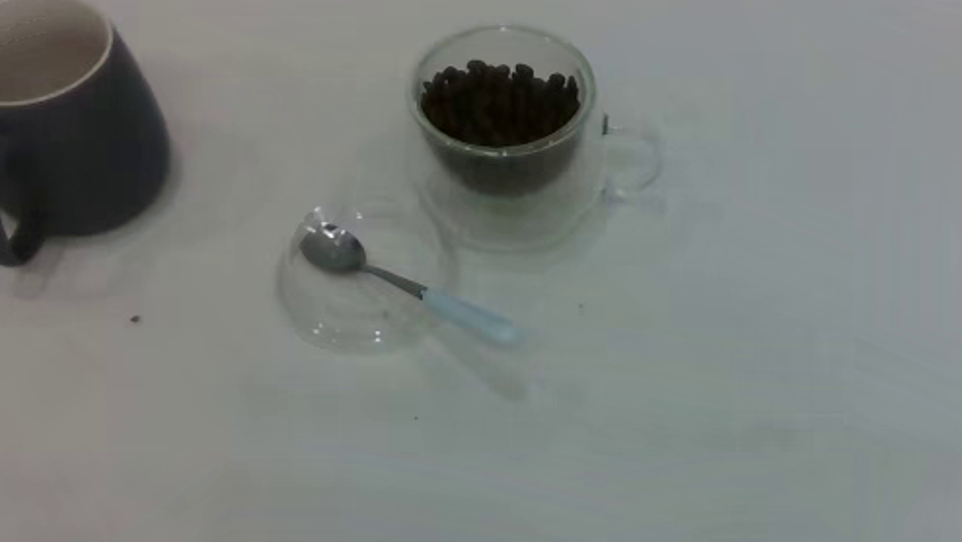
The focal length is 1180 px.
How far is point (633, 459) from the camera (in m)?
0.535
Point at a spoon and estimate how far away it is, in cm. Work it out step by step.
Location: (328, 244)
Opposite edges: (305, 235), (516, 340)
Size in pixels = √((516 - 305)² + (340 - 235)²) = 236 px
Real size ≈ 12.2 cm
Depth = focal length · real size / size in pixels = 1180 · 12.2 / 236 = 61.0 cm
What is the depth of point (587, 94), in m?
0.554
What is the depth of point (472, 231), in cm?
60.0
